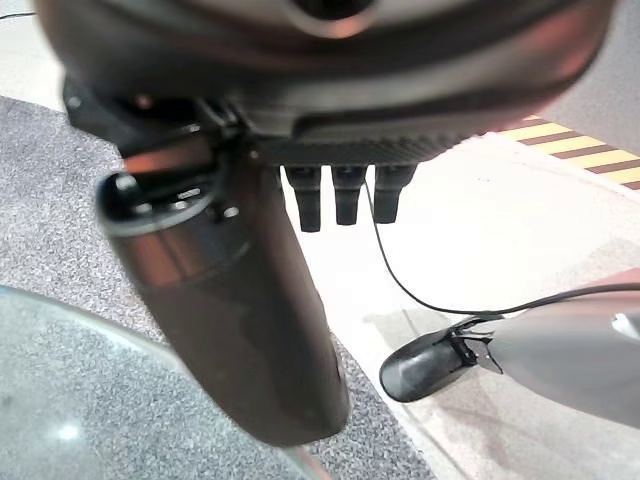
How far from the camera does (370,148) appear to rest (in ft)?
0.20

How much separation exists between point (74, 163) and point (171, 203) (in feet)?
2.15

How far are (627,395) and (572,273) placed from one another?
1.746ft

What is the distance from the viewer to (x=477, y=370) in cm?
53.9

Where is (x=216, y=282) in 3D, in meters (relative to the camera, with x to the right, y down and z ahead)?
(-0.021, 0.007, 0.060)

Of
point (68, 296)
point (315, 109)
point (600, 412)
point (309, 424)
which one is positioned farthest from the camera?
point (68, 296)

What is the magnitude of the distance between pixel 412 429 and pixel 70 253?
61.4 cm

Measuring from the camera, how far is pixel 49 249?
0.46 metres

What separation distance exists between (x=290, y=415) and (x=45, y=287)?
20.57 inches

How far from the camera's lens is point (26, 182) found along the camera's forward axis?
0.54 metres

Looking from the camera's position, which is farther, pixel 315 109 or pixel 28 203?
pixel 28 203

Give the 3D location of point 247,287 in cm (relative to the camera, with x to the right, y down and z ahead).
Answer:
(-1.5, 0.8, 6.3)

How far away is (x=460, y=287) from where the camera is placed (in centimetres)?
59.3

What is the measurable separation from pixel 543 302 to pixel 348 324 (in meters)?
0.36

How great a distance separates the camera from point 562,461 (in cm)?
46.8

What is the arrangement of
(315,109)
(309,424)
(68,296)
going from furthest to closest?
1. (68,296)
2. (309,424)
3. (315,109)

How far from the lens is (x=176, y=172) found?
0.06m

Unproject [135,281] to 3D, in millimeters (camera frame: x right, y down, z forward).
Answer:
(-36, 6, 58)

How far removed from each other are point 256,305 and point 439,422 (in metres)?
0.57

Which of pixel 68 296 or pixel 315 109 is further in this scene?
pixel 68 296

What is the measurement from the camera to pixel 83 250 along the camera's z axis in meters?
0.45

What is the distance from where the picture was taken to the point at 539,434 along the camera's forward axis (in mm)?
488

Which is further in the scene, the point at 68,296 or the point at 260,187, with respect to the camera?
the point at 68,296
